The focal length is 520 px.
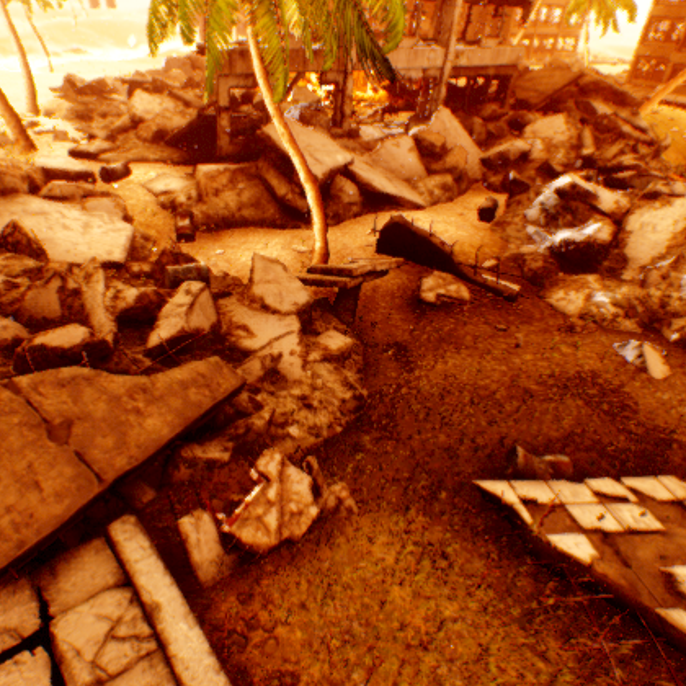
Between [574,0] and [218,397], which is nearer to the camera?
[218,397]

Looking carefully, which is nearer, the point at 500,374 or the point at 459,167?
the point at 500,374

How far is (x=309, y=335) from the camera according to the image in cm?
1042

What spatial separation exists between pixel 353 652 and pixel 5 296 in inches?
304

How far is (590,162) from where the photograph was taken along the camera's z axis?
17892mm

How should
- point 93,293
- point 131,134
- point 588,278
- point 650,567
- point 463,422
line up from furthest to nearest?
1. point 131,134
2. point 588,278
3. point 463,422
4. point 93,293
5. point 650,567

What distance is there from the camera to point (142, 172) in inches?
668

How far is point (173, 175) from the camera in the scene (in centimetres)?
1613

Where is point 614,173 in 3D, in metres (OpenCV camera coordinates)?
(9.26, -5.85, 18.18)

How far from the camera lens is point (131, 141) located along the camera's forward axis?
18.9m

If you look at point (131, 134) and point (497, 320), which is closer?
point (497, 320)

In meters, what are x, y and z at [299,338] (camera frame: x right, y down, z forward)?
(-0.84, -0.11, 9.81)

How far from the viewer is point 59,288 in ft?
27.1

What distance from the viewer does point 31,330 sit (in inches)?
324

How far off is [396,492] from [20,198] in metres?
11.1

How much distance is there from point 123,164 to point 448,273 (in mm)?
10773

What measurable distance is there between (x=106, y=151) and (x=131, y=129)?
2679 millimetres

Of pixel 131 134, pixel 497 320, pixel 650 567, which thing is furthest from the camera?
pixel 131 134

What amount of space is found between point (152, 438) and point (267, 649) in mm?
2749

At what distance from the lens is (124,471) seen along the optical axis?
619 centimetres

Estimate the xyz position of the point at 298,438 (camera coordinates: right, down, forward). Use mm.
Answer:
(-742, 1496, 8404)

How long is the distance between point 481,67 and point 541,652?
22.1 metres

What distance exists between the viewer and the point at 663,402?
9.97m
